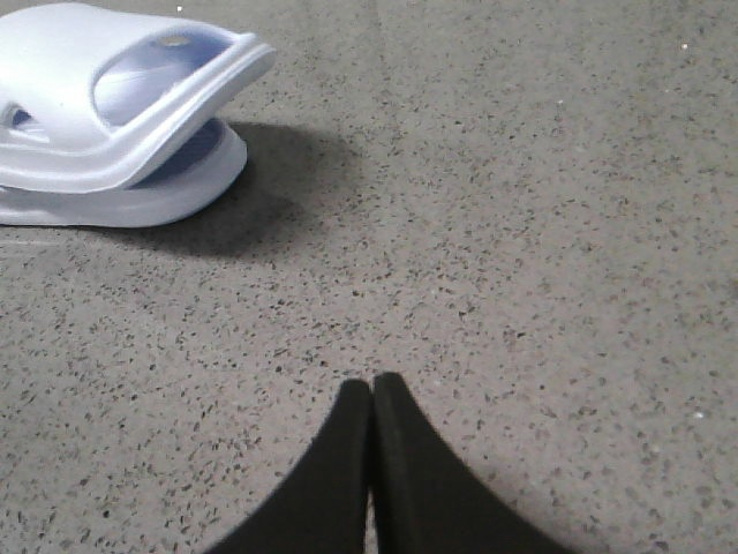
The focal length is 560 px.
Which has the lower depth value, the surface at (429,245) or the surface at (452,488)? surface at (452,488)
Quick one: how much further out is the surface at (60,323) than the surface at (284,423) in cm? 5.6
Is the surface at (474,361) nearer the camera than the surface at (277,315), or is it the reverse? surface at (474,361)
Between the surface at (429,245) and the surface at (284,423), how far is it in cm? 9.4
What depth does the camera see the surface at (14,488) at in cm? 20.1
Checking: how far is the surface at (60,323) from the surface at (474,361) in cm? 18.3
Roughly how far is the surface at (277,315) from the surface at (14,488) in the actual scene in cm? 11.0
